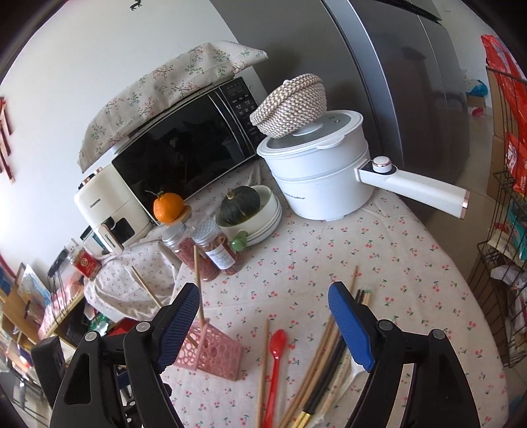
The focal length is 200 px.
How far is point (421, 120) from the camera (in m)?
0.362
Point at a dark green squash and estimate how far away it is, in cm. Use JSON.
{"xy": [240, 204], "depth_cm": 44.1}
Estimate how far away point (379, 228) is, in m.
0.342
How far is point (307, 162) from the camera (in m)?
0.324
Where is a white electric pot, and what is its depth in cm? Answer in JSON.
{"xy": [321, 165], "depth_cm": 32.3}
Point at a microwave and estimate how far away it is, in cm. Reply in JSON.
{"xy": [200, 139], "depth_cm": 50.2}
